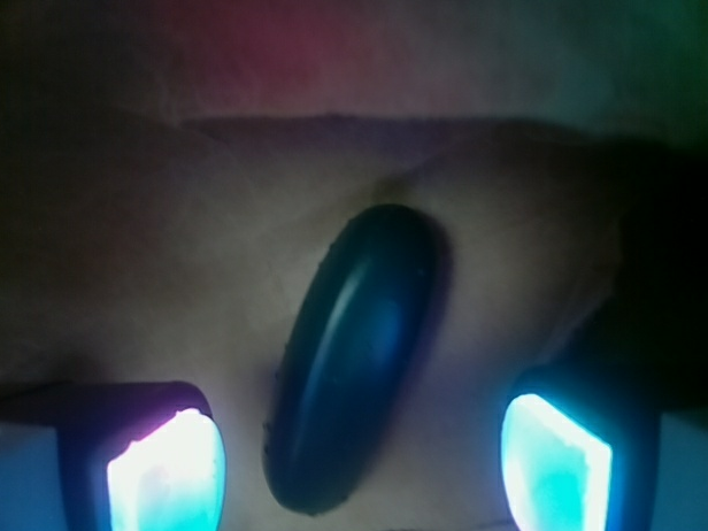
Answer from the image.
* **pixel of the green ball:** not in this picture
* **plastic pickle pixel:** (353, 358)
